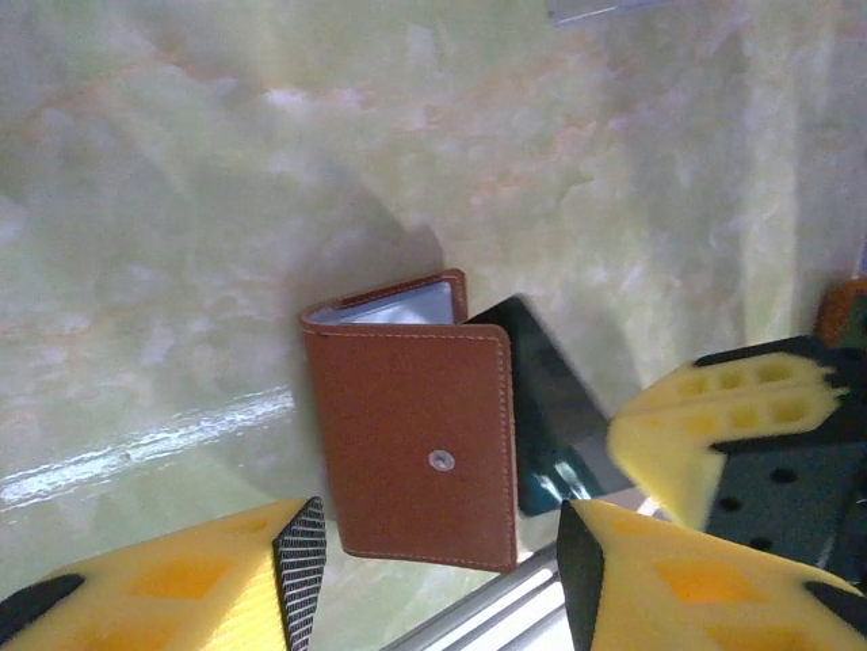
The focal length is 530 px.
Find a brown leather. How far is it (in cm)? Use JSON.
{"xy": [404, 392], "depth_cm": 18.3}
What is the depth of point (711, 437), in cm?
15.4
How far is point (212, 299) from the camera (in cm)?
18.1
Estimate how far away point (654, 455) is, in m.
0.16
